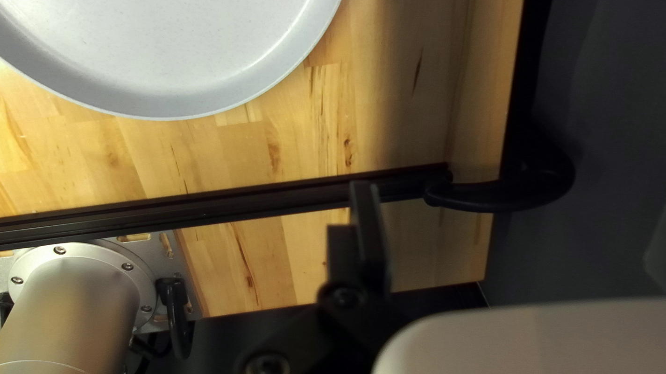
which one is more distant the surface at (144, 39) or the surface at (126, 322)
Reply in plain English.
In terms of distance to the camera, between the surface at (144, 39) and the surface at (126, 322) the larger belongs to the surface at (126, 322).
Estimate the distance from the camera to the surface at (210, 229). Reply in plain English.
The estimated depth of the surface at (210, 229) from the camera is 431 millimetres.
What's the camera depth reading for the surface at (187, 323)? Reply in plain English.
Relative to the camera, the surface at (187, 323) sits at a depth of 476 millimetres.
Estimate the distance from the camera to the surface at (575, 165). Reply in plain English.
Along the camera's viewing axis, the surface at (575, 165) is 447 millimetres out.
